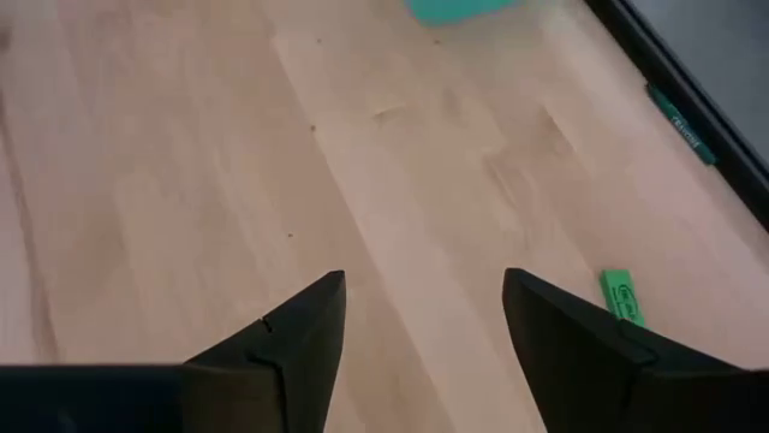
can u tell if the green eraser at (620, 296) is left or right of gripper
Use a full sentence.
For alignment with the green eraser at (620, 296), the direction of travel is right.
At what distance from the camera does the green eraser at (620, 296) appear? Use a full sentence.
The distance from the camera to the green eraser at (620, 296) is 27.0 centimeters.
